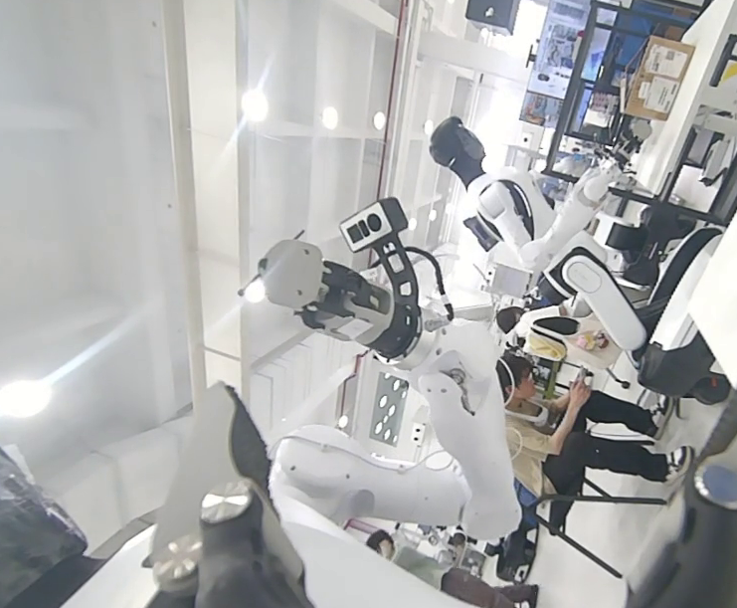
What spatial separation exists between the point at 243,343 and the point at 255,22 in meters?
3.233

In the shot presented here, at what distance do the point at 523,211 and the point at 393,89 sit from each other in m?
5.274

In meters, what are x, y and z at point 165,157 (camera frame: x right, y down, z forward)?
(-1.776, -1.336, 5.064)

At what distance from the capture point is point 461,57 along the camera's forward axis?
19.032ft

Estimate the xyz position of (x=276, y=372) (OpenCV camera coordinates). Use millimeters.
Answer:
(-1000, 879, 5869)

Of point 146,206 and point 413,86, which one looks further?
point 413,86

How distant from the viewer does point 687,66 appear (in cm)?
141.0

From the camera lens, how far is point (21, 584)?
470mm

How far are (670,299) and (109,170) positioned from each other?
15.406 ft

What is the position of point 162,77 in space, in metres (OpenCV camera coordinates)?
(-1.691, -1.978, 4.878)

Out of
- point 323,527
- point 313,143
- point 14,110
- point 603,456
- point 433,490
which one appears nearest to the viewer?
point 323,527

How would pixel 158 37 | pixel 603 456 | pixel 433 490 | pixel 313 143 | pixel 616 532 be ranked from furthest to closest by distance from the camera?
pixel 313 143 → pixel 158 37 → pixel 616 532 → pixel 603 456 → pixel 433 490

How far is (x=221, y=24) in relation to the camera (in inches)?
184.63

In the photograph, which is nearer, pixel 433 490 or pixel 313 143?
pixel 433 490

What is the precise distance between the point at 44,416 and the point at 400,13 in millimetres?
5907

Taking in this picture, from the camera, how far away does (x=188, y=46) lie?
4.843 metres

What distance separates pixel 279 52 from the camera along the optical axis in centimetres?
526.1

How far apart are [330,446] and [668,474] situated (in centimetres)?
190.3

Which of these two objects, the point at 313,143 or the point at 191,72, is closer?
the point at 191,72

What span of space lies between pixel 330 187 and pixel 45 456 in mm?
4142

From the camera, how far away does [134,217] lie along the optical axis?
5.016 m

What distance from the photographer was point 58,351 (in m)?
4.837

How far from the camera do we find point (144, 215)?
16.655 ft
